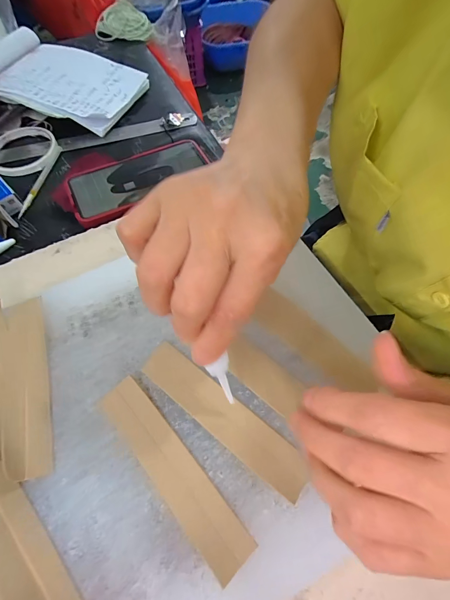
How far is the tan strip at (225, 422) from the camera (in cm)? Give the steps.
Opposite edges: (151, 356), (305, 486)
Real size across the line of sight ≈ 13.4 cm
Apparent size = √((305 - 151)² + (486 - 356)²) = 202 px
Focal length ≈ 310 px
Depth = focal length × real size / apparent size = 310 × 13.4 / 202 = 20.6 cm
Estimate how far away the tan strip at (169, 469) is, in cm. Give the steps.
Opposite edges: (113, 389), (240, 567)
Real size across the line of sight ≈ 13.6 cm
Apparent size = √((240 - 113)² + (567 - 389)²) = 219 px
Depth = focal length × real size / apparent size = 310 × 13.6 / 219 = 19.3 cm
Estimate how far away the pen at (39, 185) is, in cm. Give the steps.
Opposite edges: (60, 147), (18, 219)
Real size across the line of sight ≈ 10.2 cm
Apparent size = √((60 - 18)² + (219 - 147)²) = 83 px
Depth = focal length × real size / apparent size = 310 × 10.2 / 83 = 38.1 cm
